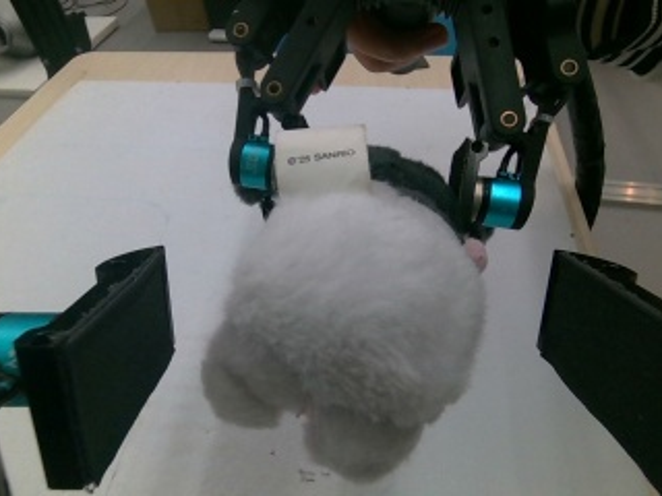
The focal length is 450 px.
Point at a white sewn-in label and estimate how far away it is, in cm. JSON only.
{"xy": [321, 153], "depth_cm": 8.5}
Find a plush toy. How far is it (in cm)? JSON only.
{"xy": [344, 342], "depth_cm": 7.2}
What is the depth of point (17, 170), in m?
0.410
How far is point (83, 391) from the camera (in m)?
0.063
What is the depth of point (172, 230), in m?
0.347
